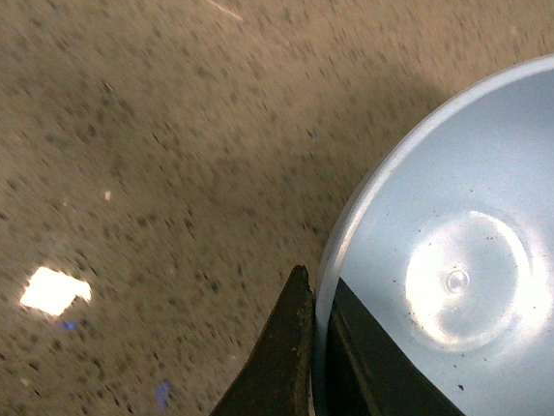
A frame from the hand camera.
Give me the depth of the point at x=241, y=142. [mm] 131 millimeters
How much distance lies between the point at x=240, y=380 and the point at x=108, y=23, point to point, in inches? 4.3 inches
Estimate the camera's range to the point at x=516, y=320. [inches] 5.4 inches
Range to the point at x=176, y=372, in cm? 12.0 centimeters
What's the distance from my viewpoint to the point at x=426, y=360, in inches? 5.1 inches
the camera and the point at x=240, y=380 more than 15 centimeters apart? No
